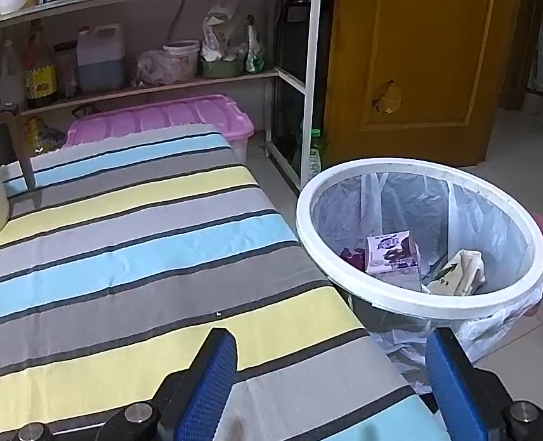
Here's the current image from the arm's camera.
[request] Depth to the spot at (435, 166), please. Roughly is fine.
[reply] About 43 cm.
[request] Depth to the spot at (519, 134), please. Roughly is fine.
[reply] About 207 cm.
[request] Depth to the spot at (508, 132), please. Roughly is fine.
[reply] About 208 cm.
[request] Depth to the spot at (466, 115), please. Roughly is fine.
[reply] About 145 cm.
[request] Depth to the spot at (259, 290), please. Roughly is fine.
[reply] About 28 cm.
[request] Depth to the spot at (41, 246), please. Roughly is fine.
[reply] About 32 cm.
